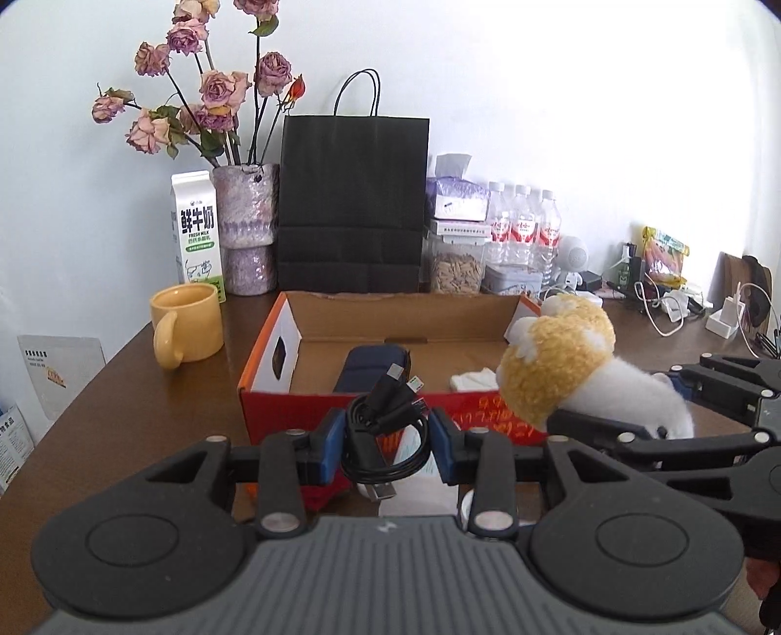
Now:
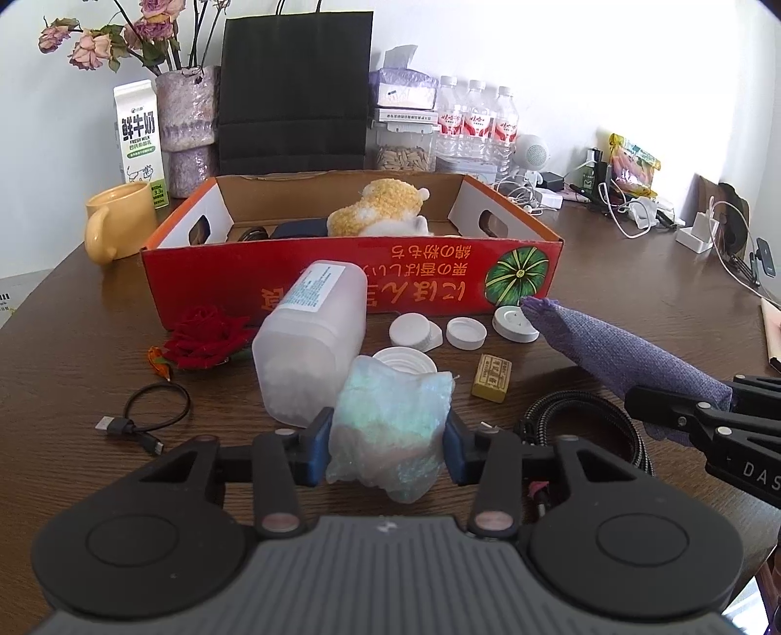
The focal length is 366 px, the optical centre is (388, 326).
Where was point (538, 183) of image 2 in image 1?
[578, 285]
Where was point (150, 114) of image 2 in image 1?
[209, 208]
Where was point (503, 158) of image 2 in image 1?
[547, 263]
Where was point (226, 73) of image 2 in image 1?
[286, 173]
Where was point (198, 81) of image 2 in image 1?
[258, 179]
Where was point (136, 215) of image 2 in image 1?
[204, 322]
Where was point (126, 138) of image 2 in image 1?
[184, 231]
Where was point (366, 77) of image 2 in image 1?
[423, 188]
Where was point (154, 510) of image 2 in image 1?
on the gripper
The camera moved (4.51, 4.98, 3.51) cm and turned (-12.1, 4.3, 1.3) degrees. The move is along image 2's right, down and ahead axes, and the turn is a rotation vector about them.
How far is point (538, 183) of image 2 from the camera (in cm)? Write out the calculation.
In image 1: (578, 285)
Lens distortion: too large to triangulate
Depth by eye ≈ 71.2 cm
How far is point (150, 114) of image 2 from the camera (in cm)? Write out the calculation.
In image 1: (209, 208)
Lens distortion: too large to triangulate
Depth by eye ≈ 41.6 cm
